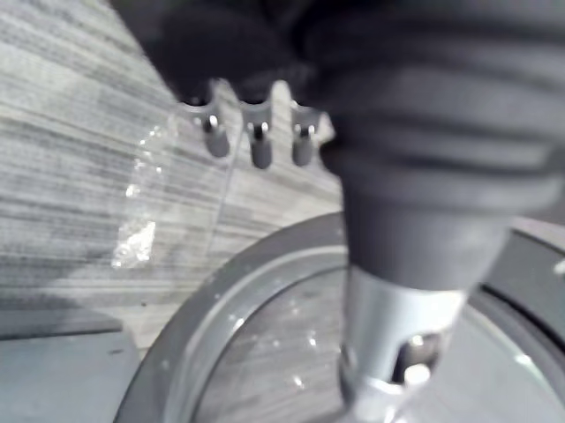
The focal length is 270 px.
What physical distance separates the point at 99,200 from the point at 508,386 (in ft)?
1.638

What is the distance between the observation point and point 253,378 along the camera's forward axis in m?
0.164

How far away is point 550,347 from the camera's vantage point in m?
0.140

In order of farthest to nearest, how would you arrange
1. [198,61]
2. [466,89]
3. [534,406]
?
[534,406], [198,61], [466,89]

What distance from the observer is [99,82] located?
36.3 centimetres

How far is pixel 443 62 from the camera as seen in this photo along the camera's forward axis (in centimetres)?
3.8

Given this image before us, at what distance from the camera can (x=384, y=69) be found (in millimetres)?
42

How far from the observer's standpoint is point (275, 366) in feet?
0.553

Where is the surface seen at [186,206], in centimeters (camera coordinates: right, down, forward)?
(-19.1, -2.4, 49.3)

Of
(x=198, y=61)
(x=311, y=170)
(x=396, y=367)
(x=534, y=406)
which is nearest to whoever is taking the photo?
(x=396, y=367)

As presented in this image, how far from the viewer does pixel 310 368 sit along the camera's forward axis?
171mm

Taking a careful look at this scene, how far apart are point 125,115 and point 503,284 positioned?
47.5 centimetres

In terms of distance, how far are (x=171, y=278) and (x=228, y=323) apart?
388 mm

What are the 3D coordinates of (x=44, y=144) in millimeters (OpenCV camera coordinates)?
(-320, -99, 346)

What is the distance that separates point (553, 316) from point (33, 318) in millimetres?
585

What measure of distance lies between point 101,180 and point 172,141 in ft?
0.399

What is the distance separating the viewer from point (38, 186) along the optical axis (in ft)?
1.163

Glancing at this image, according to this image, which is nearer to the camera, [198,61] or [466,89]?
[466,89]

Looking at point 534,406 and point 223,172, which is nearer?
point 534,406

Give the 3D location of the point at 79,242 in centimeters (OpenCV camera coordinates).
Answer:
(-31.8, 3.5, 40.2)

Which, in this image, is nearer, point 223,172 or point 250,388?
point 250,388

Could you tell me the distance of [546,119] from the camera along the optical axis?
0.124 feet
